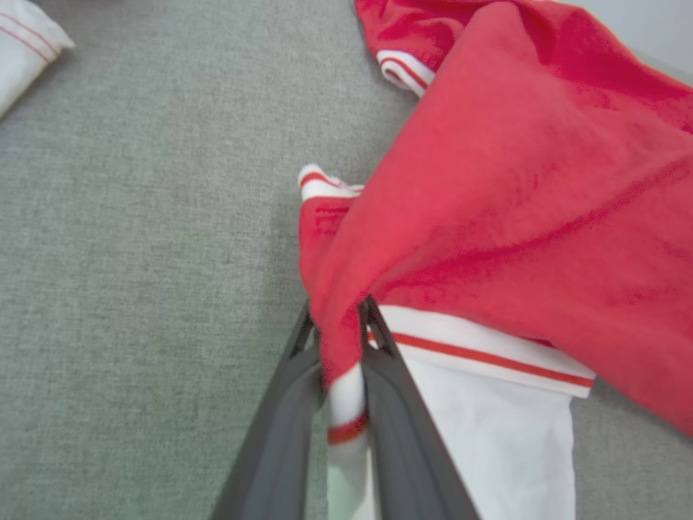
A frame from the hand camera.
> What's the camera's distance to the garment at (556, 216)? Answer in metres. Format: JSON
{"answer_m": 0.15}
> What's the depth to the spot at (258, 73)? Answer in metres. Format: JSON
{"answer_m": 0.17}
> How much distance separates the camera from the spot at (490, 205)? Answer in metres. Format: JSON
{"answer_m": 0.14}
> Compute the depth of the spot at (590, 80) in camera coordinates. Answer in metres. Format: JSON
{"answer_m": 0.23}
> The spot at (438, 29): more than 0.09 meters from the lens or not? Format: JSON
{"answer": true}
> please estimate depth for the spot at (619, 236)
Answer in metres. Format: JSON
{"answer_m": 0.17}
> Ranking the spot at (636, 318) and the spot at (307, 21) by distance from the camera, which comes out farther? Format: JSON
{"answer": "spot at (307, 21)"}
